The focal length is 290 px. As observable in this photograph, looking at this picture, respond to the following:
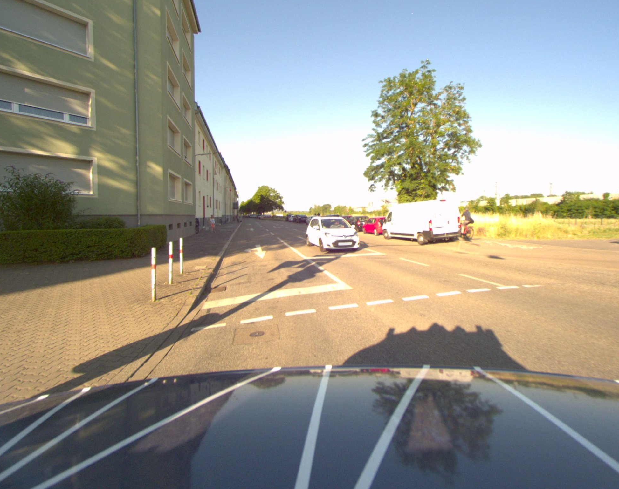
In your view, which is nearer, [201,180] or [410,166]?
[410,166]

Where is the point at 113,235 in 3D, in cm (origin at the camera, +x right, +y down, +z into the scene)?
(-668, -34, 1050)

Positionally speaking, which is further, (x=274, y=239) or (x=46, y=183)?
(x=274, y=239)

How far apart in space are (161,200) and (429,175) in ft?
74.6

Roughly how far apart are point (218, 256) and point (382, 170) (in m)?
21.7

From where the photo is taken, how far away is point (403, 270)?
8.32m

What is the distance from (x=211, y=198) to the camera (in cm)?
3735

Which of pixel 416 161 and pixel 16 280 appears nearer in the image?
pixel 16 280

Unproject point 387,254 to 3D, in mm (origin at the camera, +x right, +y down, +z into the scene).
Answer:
(3321, 403, 11980)

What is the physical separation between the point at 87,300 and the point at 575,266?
44.7 ft

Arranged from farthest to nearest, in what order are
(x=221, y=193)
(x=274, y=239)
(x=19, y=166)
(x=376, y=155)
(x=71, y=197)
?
(x=221, y=193)
(x=376, y=155)
(x=274, y=239)
(x=19, y=166)
(x=71, y=197)

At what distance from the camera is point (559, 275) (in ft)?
24.6

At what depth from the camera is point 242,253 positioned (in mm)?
13703

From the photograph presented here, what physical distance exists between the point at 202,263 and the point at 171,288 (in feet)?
12.4

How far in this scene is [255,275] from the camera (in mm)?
8727

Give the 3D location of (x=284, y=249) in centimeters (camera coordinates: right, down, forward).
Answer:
(-114, 20, 1424)

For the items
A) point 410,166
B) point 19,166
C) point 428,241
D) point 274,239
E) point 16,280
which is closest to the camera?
point 16,280

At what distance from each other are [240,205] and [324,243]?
6997cm

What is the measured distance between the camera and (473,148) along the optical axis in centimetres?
2341

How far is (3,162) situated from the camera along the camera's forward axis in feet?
36.9

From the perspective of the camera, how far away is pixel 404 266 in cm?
892

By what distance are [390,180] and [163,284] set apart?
2666 cm

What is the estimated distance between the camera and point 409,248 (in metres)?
14.8
